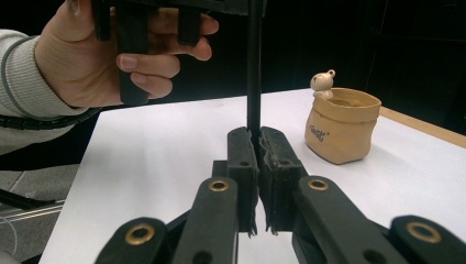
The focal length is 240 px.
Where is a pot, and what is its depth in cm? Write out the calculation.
Location: (340, 129)
Edges: (309, 117), (371, 133)
Size in the image = sqrt((371 - 309)^2 + (133 - 117)^2) = 64 px
True size: about 7.5 cm
Depth = focal length * true size / size in the image = 240 * 7.5 / 64 = 28.1 cm
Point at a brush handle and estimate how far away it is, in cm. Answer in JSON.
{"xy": [253, 83], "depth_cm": 8.6}
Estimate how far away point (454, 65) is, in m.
1.124
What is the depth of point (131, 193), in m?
0.249
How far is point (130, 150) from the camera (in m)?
0.329
